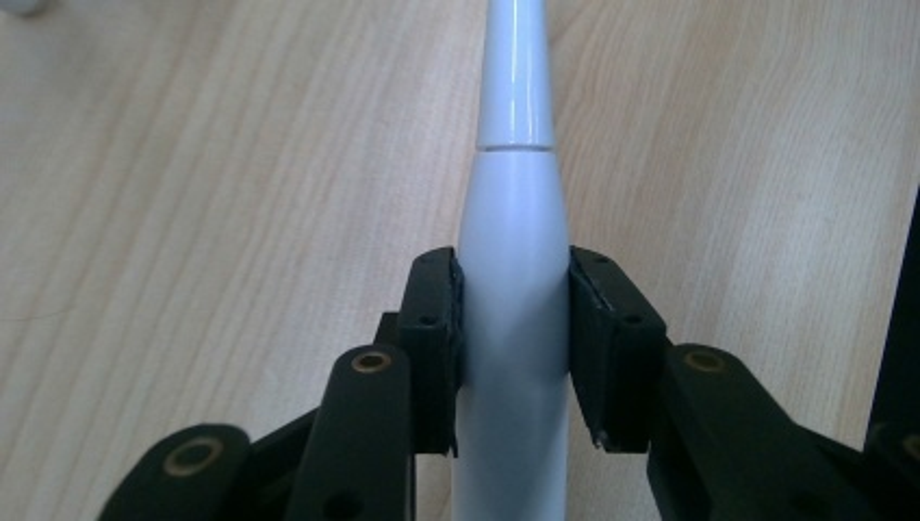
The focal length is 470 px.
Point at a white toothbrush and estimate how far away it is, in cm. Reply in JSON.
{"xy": [513, 326], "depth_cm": 9.3}
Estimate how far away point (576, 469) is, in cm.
14.2
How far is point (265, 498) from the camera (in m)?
0.062
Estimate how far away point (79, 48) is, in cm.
15.8
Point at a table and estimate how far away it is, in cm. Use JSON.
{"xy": [218, 163], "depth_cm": 15.4}
